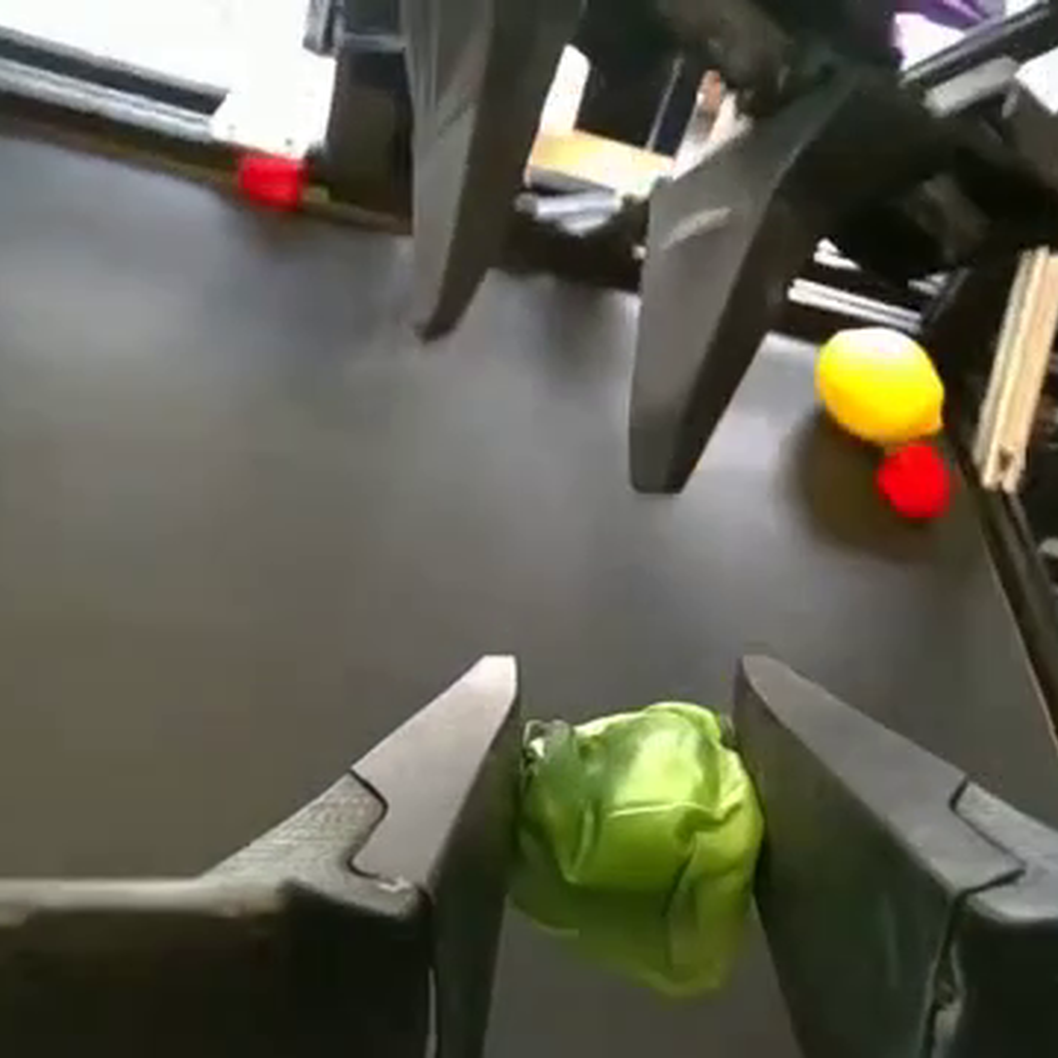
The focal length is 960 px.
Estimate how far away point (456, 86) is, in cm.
14.9
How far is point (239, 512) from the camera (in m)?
0.367
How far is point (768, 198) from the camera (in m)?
0.166
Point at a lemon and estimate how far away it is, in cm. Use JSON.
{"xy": [874, 377], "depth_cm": 48.8}
